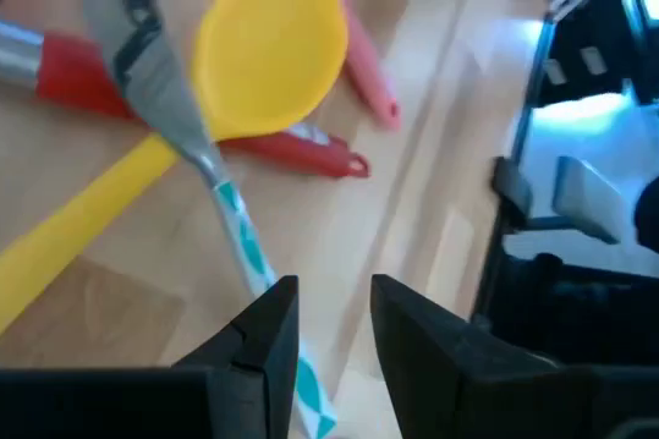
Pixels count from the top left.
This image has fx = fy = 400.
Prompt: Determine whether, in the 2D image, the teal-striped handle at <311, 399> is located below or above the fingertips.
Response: Below

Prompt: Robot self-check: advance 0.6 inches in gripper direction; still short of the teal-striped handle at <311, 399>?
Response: Yes

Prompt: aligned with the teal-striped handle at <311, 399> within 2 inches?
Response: No

